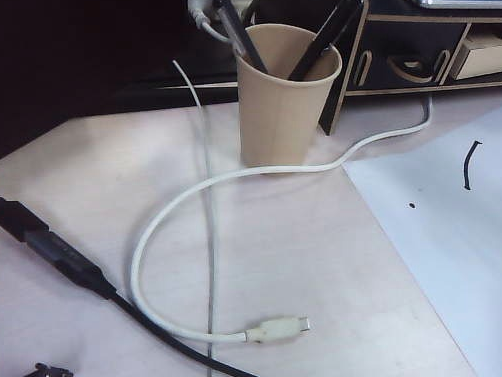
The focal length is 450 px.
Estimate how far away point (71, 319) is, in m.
0.259
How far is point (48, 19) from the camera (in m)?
0.244
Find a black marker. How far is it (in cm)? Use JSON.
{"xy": [302, 67], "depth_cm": 33.3}
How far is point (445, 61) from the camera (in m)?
0.397
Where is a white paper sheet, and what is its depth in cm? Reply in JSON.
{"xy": [491, 250], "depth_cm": 36.3}
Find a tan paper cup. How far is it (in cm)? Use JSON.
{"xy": [280, 110], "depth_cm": 31.2}
